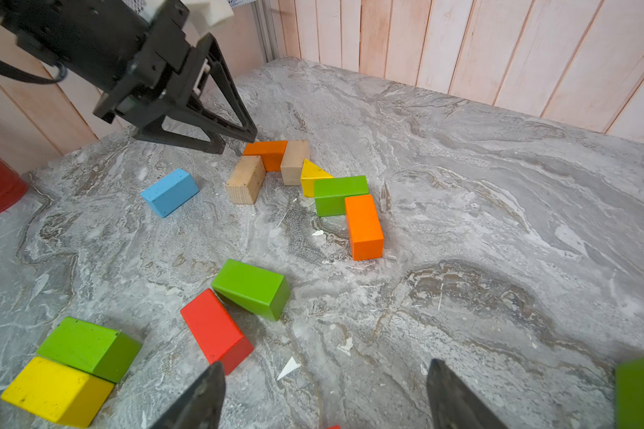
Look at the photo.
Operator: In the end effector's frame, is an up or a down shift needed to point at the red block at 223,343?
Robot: down
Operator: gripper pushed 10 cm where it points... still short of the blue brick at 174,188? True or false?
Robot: true
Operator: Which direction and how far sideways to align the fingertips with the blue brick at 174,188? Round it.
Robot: left 20 cm
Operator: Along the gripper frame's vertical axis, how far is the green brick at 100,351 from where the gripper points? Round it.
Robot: down 8 cm
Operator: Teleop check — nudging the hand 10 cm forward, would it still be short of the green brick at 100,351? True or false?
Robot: false
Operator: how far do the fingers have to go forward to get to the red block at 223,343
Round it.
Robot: around 8 cm
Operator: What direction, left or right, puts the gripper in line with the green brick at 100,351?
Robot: left
